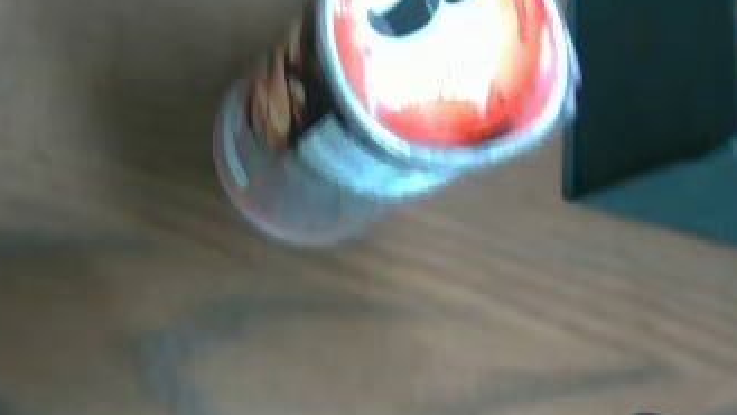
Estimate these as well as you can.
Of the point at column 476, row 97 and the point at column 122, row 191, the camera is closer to the point at column 476, row 97.
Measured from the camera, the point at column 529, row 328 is 29.0 cm away.
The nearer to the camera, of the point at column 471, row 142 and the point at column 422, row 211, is the point at column 471, row 142.
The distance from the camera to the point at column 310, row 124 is 18.1 cm.
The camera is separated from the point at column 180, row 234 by 23.8 cm.
